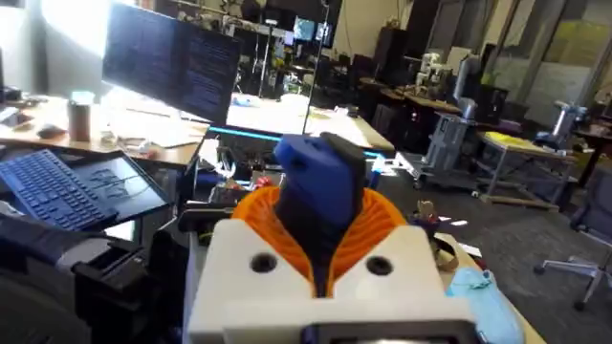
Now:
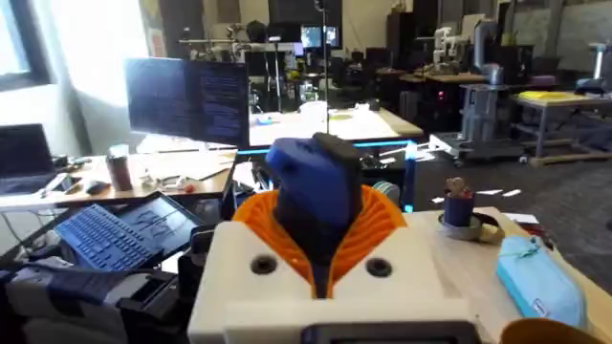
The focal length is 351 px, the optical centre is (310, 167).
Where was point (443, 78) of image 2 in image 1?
[420, 101]
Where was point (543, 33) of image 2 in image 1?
[518, 82]
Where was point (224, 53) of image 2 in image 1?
[214, 23]
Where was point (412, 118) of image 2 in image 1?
[384, 133]
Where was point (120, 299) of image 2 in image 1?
[75, 263]
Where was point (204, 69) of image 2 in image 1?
[196, 34]
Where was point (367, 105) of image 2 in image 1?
[346, 110]
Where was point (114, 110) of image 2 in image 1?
[84, 53]
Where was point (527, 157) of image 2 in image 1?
[479, 192]
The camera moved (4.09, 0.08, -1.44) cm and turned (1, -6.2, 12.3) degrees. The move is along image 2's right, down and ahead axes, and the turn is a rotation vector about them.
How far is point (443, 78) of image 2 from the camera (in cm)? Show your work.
Same point in image 1: (420, 101)
Lens distortion: small
Without the rotation = (420, 101) rotated by (-1, 6.2, -12.3) degrees = (446, 78)
Parallax in x = 446 − 443 = 3 px, too small to triangulate
Depth by eye ≈ 525.3 cm
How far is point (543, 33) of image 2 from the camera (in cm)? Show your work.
Same point in image 1: (518, 82)
Lens distortion: small
Without the rotation = (518, 82) rotated by (-1, 6.2, -12.3) degrees = (547, 33)
Parallax in x = 547 − 543 = 4 px, too small to triangulate
Depth by eye ≈ 591.3 cm
